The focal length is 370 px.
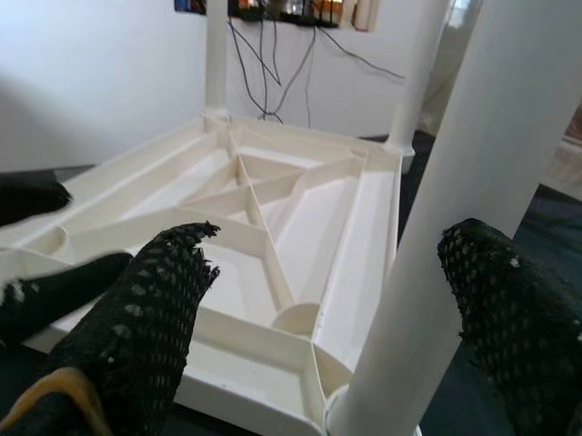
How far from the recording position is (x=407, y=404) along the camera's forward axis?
14.6 centimetres

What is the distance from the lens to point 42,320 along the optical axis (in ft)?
0.50

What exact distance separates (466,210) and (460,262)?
2.2 centimetres

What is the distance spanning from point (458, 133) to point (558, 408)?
0.07 meters

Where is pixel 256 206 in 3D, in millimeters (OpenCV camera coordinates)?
(-37, -8, 398)

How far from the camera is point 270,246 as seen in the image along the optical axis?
0.33 m

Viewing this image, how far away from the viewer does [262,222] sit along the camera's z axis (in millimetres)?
367

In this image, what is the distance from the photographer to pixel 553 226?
50.7cm

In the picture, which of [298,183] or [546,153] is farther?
[298,183]

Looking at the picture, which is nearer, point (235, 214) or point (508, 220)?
point (508, 220)

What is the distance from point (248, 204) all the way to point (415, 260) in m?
0.32

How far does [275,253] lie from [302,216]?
0.12 meters

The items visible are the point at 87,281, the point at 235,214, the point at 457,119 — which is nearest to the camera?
the point at 457,119

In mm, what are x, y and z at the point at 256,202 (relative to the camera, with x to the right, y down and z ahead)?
(-37, -13, 403)

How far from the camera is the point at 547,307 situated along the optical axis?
0.06 m

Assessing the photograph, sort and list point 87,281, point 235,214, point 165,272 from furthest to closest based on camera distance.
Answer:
point 235,214 → point 87,281 → point 165,272

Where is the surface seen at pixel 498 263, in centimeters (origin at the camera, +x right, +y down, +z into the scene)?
(4.3, 1.1, 7.7)

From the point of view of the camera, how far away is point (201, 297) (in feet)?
0.30

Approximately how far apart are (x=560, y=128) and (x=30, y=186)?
0.23 metres

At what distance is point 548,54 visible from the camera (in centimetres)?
8.7

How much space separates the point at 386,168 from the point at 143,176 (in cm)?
36.4

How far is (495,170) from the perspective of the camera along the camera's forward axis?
0.324 feet

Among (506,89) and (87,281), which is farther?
(87,281)
